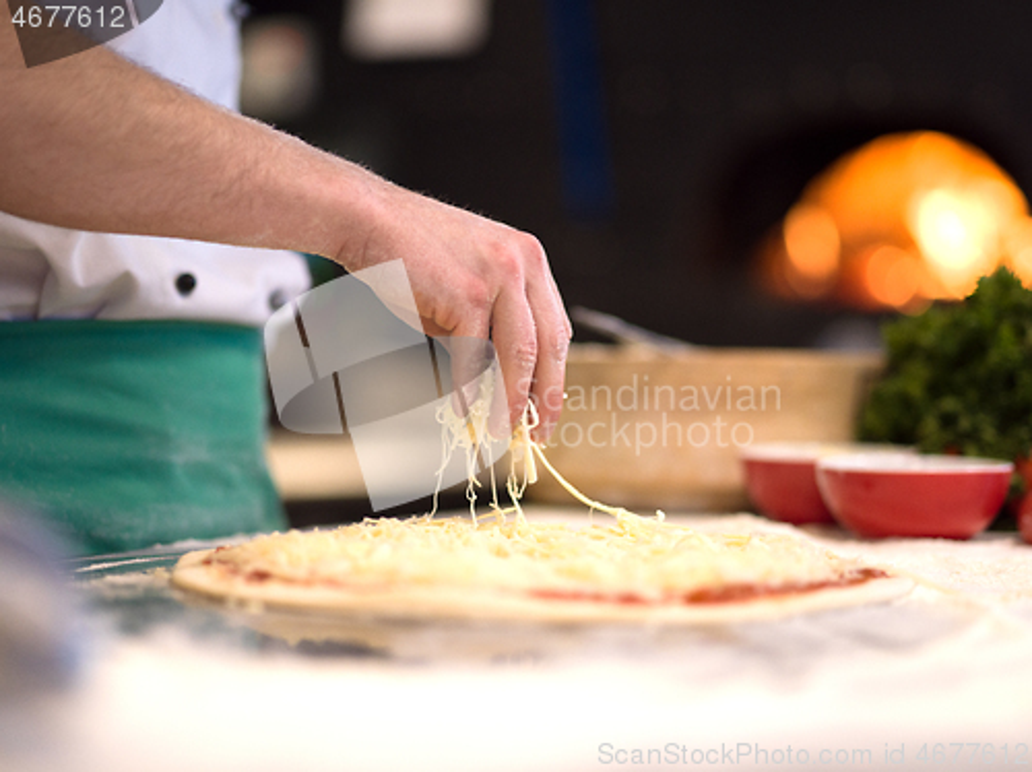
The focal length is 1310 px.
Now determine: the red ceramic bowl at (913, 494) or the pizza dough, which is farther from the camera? The more distant is the red ceramic bowl.
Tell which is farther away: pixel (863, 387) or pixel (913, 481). Pixel (863, 387) is deeper.
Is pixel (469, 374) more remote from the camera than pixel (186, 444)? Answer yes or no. no
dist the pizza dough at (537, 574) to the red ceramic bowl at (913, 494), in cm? Roughly 27.9 centimeters.
